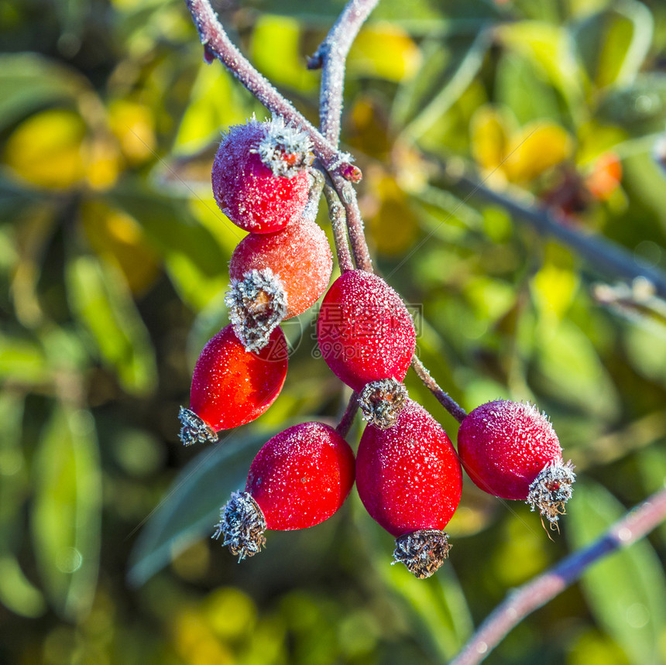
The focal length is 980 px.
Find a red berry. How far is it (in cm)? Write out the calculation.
Location: (410, 485)
Endpoints: (407, 401), (424, 576)
Size in pixels = sqrt((424 - 407)**2 + (576 - 401)**2) = 176 px
True size ~ 1.8 cm
Distance = focal length * true size / size in pixels = 980 * 1.8 / 176 = 10.0 cm
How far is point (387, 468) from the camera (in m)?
0.10
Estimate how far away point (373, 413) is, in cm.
9.5
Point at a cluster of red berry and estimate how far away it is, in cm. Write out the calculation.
Location: (360, 360)
Endpoints: (214, 162), (447, 552)
Size in pixels = sqrt((447 - 214)**2 + (552 - 162)**2) = 454 px
True size ~ 4.5 cm
Distance = focal length * true size / size in pixels = 980 * 4.5 / 454 = 9.7 cm
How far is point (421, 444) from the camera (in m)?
0.10
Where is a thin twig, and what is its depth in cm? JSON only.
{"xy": [353, 223], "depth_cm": 9.6}
